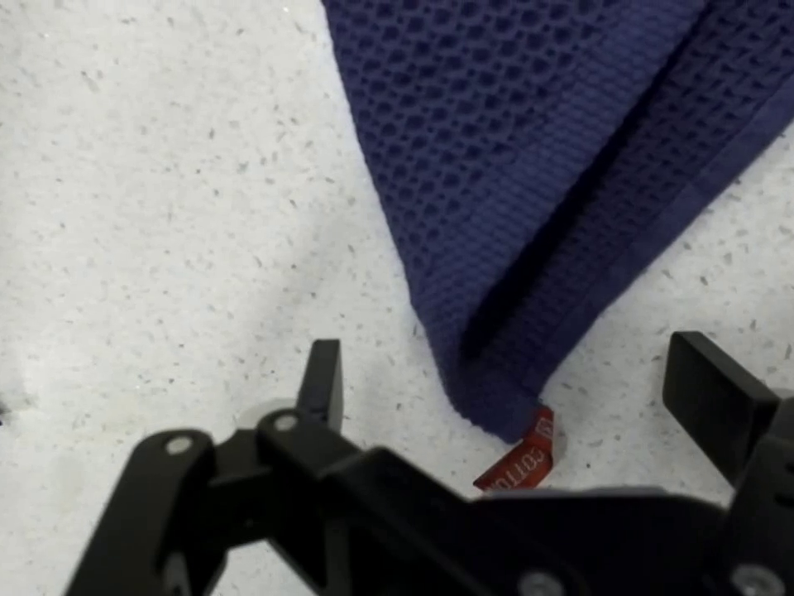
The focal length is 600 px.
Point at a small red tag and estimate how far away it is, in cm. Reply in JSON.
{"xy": [522, 460], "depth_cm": 19.0}
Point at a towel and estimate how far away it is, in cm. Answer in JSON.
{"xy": [451, 165], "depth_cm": 15.0}
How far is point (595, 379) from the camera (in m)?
0.180
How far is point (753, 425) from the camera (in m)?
0.120
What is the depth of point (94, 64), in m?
0.189
